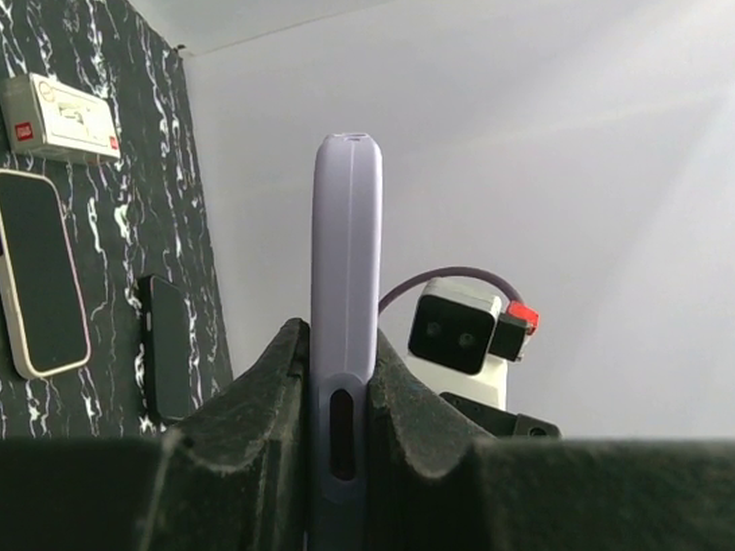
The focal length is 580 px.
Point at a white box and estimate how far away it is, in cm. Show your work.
Pixel: (59, 120)
Endpoints: (52, 158), (63, 86)
Size in the image = √((63 − 52)² + (158 − 86)²) = 73 px
True size ≈ 5.9 cm
Distance from the camera = focal length × true size ÷ size in the image = 580 × 5.9 ÷ 73 = 46.9 cm
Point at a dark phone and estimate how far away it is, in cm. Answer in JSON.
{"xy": [163, 302], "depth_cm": 61.7}
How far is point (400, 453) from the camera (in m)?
0.069
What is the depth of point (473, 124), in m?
0.810
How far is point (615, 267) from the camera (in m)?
0.758
